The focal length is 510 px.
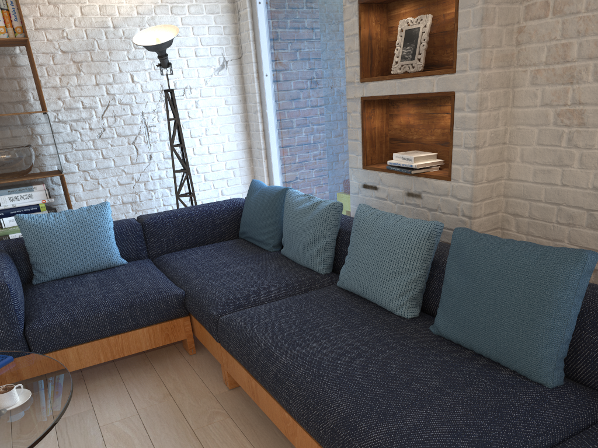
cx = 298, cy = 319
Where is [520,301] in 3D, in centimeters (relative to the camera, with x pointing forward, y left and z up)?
(159, -69, 5)

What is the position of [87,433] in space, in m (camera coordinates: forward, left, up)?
(2.27, 0.94, -0.51)

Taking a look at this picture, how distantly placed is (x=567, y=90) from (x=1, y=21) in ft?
10.6

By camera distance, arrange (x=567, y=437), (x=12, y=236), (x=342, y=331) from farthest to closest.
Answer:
(x=12, y=236) > (x=342, y=331) > (x=567, y=437)

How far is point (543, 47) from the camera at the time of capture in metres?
1.93

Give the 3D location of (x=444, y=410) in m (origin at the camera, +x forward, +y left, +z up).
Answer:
(1.48, -0.42, -0.27)

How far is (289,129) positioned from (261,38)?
0.71 metres

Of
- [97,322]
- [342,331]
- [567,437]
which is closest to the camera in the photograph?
[567,437]

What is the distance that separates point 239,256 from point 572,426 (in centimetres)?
214

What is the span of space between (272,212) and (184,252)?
65 cm

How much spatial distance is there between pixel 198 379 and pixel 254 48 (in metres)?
2.82

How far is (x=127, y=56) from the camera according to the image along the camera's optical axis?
3821mm

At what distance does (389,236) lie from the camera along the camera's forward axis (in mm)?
2134

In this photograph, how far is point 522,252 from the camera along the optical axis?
1616 millimetres

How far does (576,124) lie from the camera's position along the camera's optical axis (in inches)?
74.8

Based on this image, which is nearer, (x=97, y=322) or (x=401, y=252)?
(x=401, y=252)

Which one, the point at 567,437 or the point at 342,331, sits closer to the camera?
the point at 567,437

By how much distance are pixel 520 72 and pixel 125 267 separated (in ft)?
7.61

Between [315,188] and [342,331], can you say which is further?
[315,188]

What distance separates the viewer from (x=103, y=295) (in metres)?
2.68

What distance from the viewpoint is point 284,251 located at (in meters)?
3.01

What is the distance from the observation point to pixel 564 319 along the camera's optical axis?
152 cm

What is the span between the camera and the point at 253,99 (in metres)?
4.20
